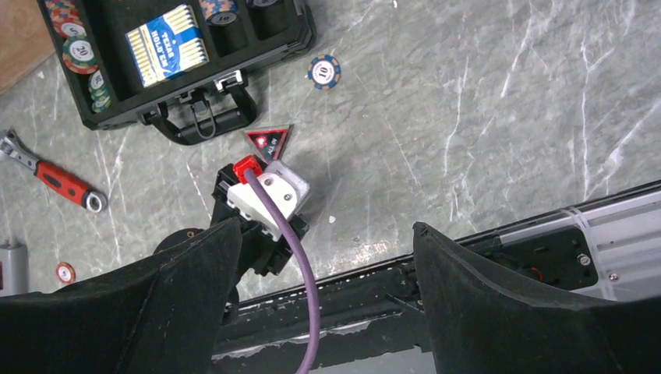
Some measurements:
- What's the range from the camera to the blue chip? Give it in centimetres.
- 40.5 cm
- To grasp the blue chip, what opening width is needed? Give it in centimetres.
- 4.0 cm
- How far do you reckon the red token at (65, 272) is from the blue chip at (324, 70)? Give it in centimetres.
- 56.6 cm
